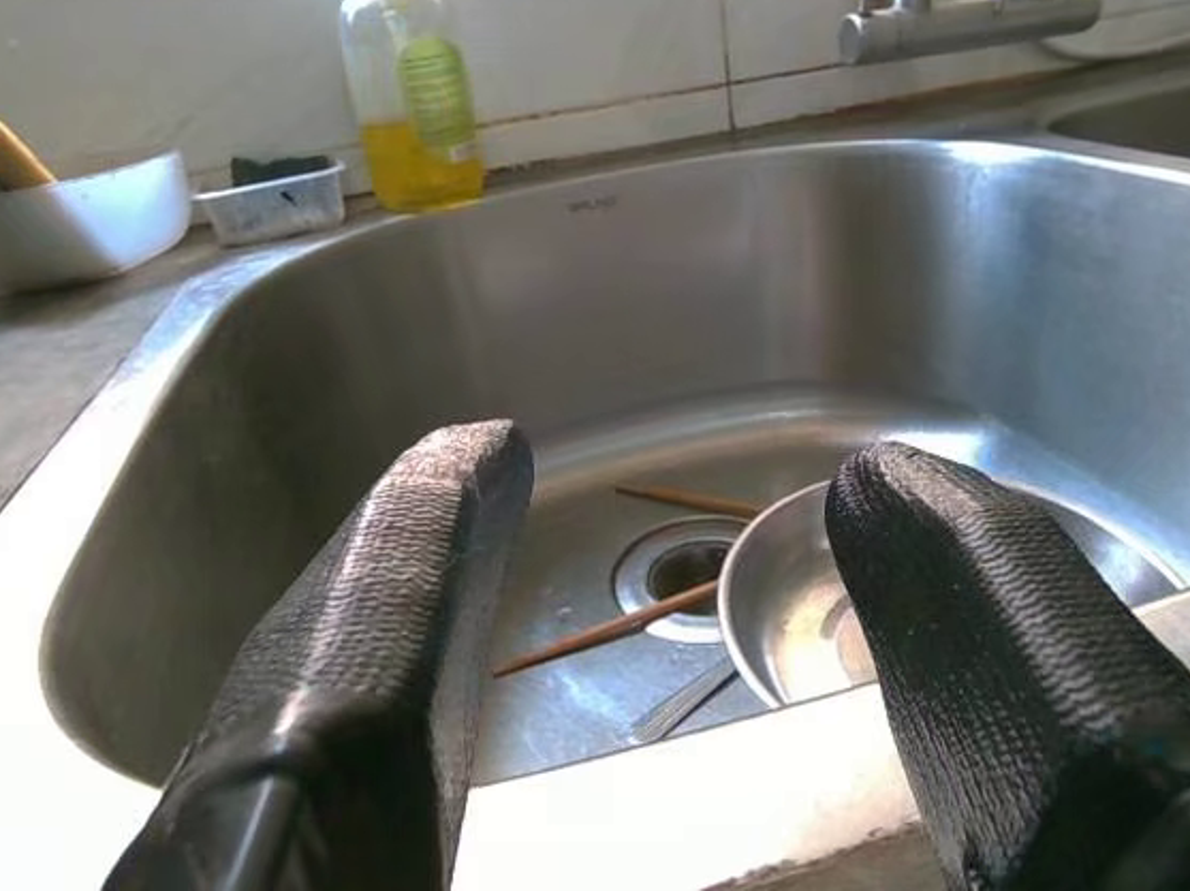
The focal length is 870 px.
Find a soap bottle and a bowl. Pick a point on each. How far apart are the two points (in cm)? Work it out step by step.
Soap bottle: at (404, 63), depth ≈ 48.8 cm
Bowl: at (71, 229), depth ≈ 44.2 cm
Difference in the image plane ≈ 18.9 cm
Depth difference = 48.8 − 44.2 = 4.6 cm
Total distance = √(difference in the image plane² + depth difference²) = √(18.9² + 4.6²) = 19.5 cm
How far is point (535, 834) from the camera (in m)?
0.121
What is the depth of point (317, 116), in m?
0.550
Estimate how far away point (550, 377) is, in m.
0.576
